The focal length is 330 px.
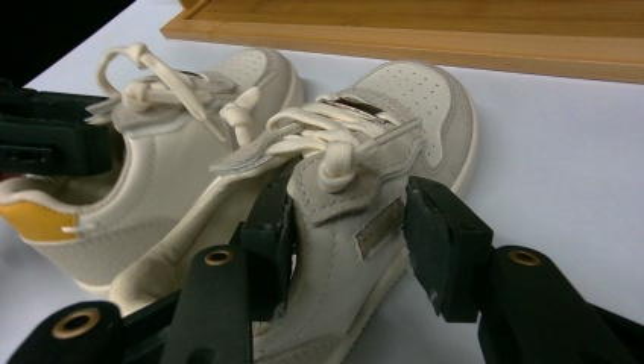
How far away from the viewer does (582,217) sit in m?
0.126

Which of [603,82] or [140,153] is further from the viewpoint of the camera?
[603,82]

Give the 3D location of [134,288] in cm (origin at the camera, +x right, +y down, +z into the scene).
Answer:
(-4.9, 2.8, 8.7)

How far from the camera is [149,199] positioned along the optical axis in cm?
12.5

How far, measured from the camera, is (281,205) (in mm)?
75

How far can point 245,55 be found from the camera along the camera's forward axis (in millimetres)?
182

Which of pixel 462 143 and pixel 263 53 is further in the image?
pixel 263 53

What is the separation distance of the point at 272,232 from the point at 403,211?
0.044 m

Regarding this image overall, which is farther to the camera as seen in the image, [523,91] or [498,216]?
[523,91]

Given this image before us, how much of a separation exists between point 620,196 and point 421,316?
9.0 centimetres

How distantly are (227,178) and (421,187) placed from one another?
0.175ft

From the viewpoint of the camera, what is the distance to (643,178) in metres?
0.127

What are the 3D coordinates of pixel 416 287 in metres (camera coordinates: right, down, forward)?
(0.038, 0.042, 0.130)

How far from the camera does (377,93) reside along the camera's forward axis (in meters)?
0.121

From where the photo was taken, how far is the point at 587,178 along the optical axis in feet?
0.438

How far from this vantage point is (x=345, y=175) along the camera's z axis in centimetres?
7.5

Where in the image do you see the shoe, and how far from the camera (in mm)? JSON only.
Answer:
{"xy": [357, 228], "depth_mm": 82}
